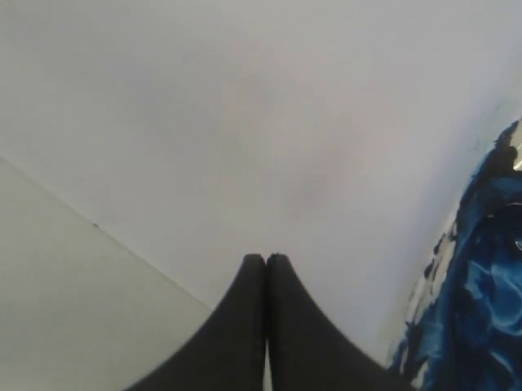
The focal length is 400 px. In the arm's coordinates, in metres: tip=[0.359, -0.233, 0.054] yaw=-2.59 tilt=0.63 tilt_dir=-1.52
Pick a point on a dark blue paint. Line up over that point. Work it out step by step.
Dark blue paint: pixel (466, 336)
Going straight down, the gripper lands at: (235, 278)
Error right in the image ≈ 0.100 m
Error up in the image ≈ -0.024 m
Image right, in the arm's axes = (cos(yaw), sin(yaw)) = (cos(-2.59), sin(-2.59)) = (-0.852, -0.524)
Image up, in the arm's axes = (-sin(yaw), cos(yaw)) = (0.524, -0.852)
Move = error right × image right + error up × image up = 0.100 × (-0.852, -0.524) + (-0.024) × (0.524, -0.852) = (-0.098, -0.032) m
Target = tip + move = (0.359, -0.233) + (-0.098, -0.032) = (0.261, -0.265) m
Distance to move = √((-0.098)² + (-0.032)²) = 0.103 m
Lined up already (within 0.02 m)? 0.103 ≥ 0.02, so no
